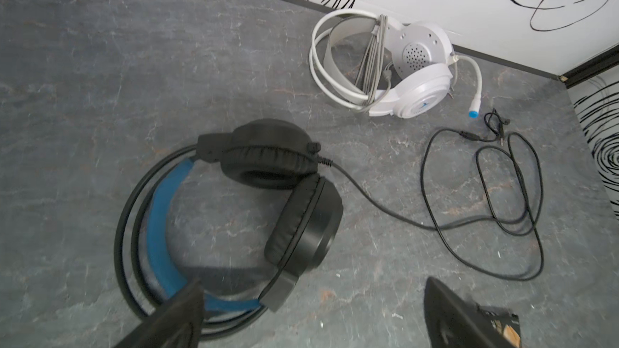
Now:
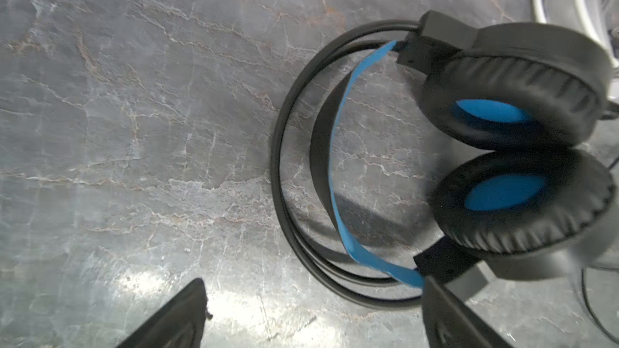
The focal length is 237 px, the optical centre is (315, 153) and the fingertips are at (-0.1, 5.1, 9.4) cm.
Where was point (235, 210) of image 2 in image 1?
[112, 313]
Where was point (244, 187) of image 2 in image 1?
[116, 292]
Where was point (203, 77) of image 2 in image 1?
[72, 232]
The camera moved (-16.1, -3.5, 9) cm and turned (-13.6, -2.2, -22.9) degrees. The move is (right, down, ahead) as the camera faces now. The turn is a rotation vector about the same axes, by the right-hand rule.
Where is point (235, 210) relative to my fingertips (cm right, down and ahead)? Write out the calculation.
Match in image 1: (112, 313)
Lens distortion: small
Corrected for the turn = (112, 313) rotated by (13.6, 2.2, 22.9) degrees = (112, 163)
Disparity in x = 112 - 235 = -123 px
Pixels from centre = 112 - 315 = -203 px
Depth = (focal length * move right - pixels from centre * move ahead) / disparity = (237 * (-16.1) - (-203) * 9) / (-123) = (-3815.7 - (-1827)) / (-123) = -1988.7 / (-123) = 16.2 cm
Right of the camera ≈ -5.5 cm
Down from the camera ≈ 3.7 cm
Offset = (right, down, depth) - fingertips = (-5.5, 3.7, 16.2) - (-0.1, 5.1, 9.4) = (-5.4, -1.4, 6.8) cm
Between the fingers? no
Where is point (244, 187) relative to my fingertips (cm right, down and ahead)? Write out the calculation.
Match in image 1: (116, 292)
Lens distortion: small
Corrected for the turn = (116, 292) rotated by (13.6, 2.2, 22.9) degrees = (119, 148)
Disparity in x = 119 - 244 = -125 px
Pixels from centre = 119 - 315 = -196 px
Depth = (focal length * move right - pixels from centre * move ahead) / disparity = (237 * (-16.1) - (-196) * 9) / (-125) = (-3815.7 - (-1764)) / (-125) = -2051.7 / (-125) = 16.4 cm
Right of the camera ≈ -4.9 cm
Down from the camera ≈ 2.2 cm
Offset = (right, down, depth) - fingertips = (-4.9, 2.2, 16.4) - (-0.1, 5.1, 9.4) = (-4.8, -2.9, 7.0) cm
Between the fingers? no
